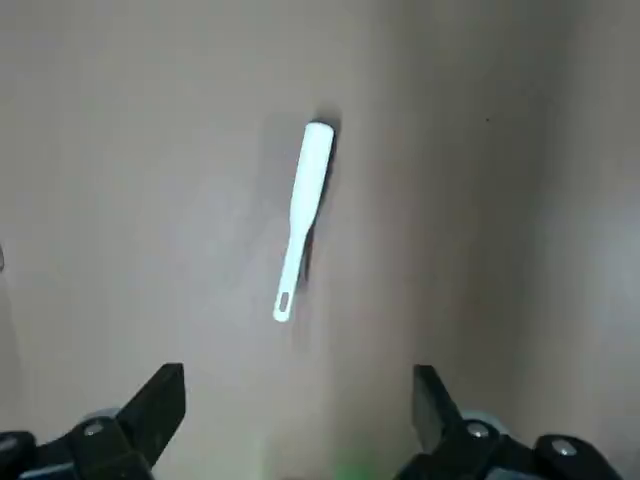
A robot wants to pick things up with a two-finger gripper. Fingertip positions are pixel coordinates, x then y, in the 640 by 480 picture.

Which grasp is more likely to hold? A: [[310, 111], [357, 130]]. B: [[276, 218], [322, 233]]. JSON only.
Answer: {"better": "B", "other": "slips"}

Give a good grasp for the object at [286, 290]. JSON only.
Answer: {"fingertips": [[284, 216], [320, 223]]}

